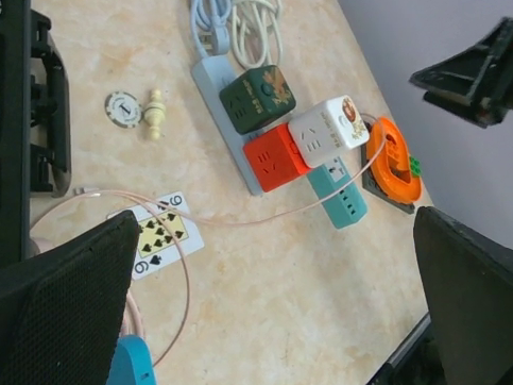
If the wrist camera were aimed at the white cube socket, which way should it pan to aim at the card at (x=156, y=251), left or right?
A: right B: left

B

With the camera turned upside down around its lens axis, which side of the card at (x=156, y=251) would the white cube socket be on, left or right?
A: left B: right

A

